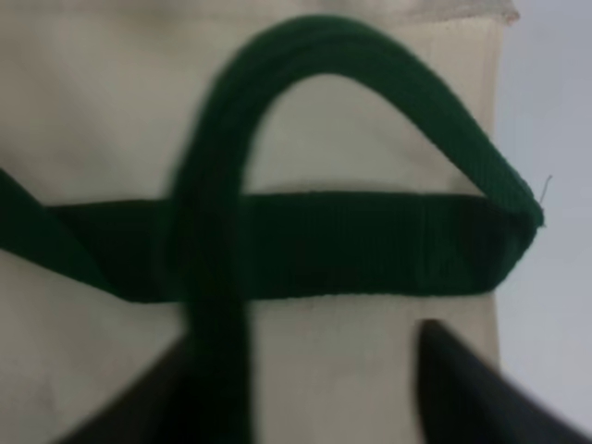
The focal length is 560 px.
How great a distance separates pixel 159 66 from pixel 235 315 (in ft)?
0.298

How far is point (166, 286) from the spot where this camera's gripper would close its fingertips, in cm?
8.8

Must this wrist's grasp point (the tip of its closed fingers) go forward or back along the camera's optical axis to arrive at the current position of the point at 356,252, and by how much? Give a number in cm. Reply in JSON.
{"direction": "forward", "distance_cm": 8.1}

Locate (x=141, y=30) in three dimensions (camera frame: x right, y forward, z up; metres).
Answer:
(-0.053, 0.190, 0.065)

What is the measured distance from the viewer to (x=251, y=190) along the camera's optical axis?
0.656 ft

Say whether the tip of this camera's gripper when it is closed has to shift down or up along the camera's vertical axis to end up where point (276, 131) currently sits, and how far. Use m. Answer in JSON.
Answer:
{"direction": "up", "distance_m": 0.064}

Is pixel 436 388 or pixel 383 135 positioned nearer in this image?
pixel 436 388

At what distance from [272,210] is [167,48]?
6.5 cm

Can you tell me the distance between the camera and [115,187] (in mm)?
193

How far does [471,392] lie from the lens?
92 millimetres

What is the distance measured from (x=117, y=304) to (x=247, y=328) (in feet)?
0.149

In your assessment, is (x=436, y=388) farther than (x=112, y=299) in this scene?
No

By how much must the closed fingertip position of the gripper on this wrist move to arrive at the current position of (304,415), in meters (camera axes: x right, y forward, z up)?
(-0.002, 0.085, -0.040)

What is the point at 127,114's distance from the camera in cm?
19.2

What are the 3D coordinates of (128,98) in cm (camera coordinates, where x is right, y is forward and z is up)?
(-5.9, 19.1, 4.3)

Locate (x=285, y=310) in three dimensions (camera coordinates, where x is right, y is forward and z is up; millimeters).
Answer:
(-6, 203, -31)

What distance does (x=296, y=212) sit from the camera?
0.200 m

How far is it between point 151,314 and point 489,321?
12.7 cm

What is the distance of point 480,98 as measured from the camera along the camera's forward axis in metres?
0.210

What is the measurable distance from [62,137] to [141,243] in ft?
0.143

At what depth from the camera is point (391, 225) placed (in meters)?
0.205

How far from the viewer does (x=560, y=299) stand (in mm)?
221

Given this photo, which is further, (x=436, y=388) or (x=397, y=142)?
(x=397, y=142)

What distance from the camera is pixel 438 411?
0.089 meters

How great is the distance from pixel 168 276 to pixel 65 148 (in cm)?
5.5
